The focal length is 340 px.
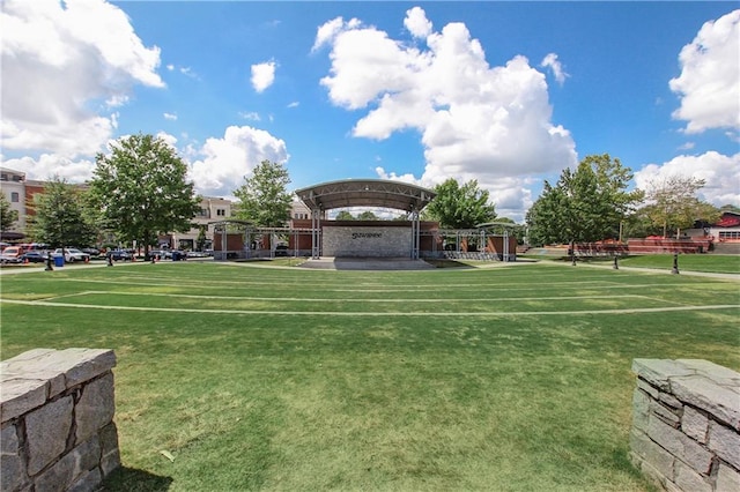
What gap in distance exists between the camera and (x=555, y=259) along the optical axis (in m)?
44.0

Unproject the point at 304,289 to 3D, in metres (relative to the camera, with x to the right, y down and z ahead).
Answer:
(-2.94, 1.95, 15.41)

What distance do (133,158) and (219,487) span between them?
43.0 meters

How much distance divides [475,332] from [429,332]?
1.07m

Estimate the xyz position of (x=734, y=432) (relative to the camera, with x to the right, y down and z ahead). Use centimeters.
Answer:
(255, 131, 240)

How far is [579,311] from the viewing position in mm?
10328

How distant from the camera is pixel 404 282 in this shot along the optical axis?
18.8 metres

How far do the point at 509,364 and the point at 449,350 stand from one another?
1.13 m

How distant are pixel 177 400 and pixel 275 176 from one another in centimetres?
5174

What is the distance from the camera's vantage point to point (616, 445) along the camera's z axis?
3.67 metres

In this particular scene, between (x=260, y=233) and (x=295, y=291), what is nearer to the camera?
(x=295, y=291)

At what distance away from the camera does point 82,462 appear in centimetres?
284

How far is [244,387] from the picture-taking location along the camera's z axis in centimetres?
499

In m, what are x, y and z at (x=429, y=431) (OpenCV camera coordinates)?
(0.68, 2.12, 3.91)

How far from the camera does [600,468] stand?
3311 mm

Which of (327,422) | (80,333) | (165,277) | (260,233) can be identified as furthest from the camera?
(260,233)

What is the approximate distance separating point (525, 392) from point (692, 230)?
73661mm

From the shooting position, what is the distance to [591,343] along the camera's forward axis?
7.07 meters

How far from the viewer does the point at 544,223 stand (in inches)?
1668

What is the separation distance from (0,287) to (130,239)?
23.9m

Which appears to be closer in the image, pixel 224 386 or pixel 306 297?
pixel 224 386

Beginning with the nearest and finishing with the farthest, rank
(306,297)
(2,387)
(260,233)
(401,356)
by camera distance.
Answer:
(2,387) → (401,356) → (306,297) → (260,233)
